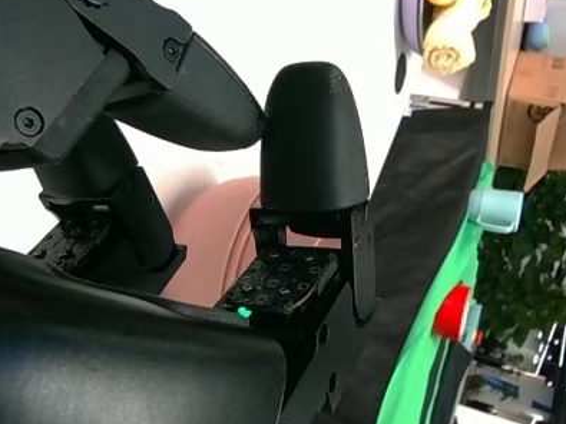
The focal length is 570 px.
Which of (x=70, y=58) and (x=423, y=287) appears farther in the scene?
(x=423, y=287)

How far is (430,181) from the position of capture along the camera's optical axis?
1.024 metres

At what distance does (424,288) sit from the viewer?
2.991 ft

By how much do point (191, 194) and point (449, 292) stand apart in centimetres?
70.4

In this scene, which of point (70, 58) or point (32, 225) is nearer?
point (70, 58)

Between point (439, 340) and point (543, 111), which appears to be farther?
point (543, 111)

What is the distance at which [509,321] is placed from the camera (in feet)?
12.063

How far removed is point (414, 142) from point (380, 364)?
42.2 cm

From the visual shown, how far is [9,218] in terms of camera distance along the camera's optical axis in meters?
0.243

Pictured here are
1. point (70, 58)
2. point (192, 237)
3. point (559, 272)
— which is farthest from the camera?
point (559, 272)

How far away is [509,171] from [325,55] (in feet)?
5.787

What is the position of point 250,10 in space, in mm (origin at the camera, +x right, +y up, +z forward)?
(-23, 142, 398)

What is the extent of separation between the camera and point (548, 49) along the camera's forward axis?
6.716ft

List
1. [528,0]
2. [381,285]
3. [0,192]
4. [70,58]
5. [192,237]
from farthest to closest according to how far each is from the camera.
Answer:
[528,0] > [381,285] > [192,237] > [0,192] > [70,58]

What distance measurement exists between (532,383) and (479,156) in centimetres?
452.2

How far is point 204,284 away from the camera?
33.0 cm

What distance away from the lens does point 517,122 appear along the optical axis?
1.948m

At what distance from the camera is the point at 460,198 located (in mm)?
1009

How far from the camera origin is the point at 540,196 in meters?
3.636

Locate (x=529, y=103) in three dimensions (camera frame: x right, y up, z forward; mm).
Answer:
(837, 367, 1890)

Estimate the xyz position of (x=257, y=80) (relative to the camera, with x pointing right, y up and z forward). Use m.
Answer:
(-0.019, 0.099, 0.427)

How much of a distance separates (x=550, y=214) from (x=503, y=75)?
227.9 centimetres
